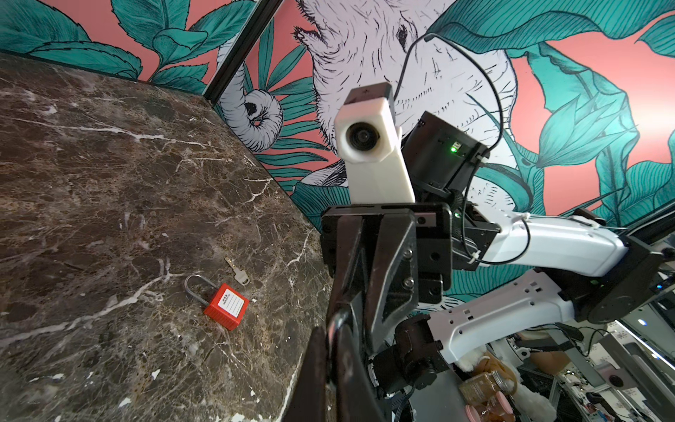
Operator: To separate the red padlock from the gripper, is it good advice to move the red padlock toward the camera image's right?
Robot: no
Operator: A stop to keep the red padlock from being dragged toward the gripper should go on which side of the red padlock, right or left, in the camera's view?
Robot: right
